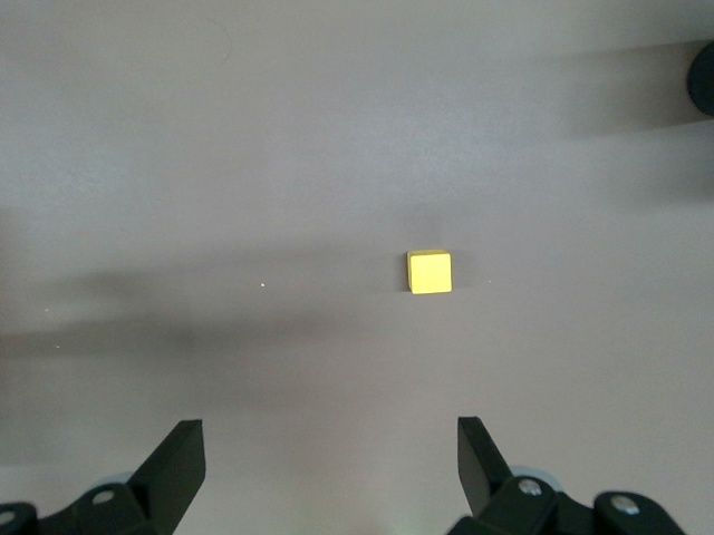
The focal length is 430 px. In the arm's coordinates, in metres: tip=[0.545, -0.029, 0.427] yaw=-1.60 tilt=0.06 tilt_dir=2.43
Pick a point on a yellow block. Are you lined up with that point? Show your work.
Yellow block: pixel (427, 266)
Where the gripper would land: (361, 261)
Error right in the picture ≈ 0.085 m
Error up in the picture ≈ -0.002 m
Picture right, in the arm's axes = (cos(yaw), sin(yaw)) = (cos(-1.60), sin(-1.60)) = (-0.029, -1.000)
Picture up, in the arm's axes = (-sin(yaw), cos(yaw)) = (1.000, -0.029)
Move = error right × picture right + error up × picture up = 0.085 × (-0.029, -1.000) + (-0.002) × (1.000, -0.029) = (-0.004, -0.085) m
Goal = tip + move = (0.545, -0.029) + (-0.004, -0.085) = (0.541, -0.114) m
Length of the move = √((-0.004)² + (-0.085)²) = 0.085 m
Lined up (within 0.02 m)? 0.085 ≥ 0.02, so no
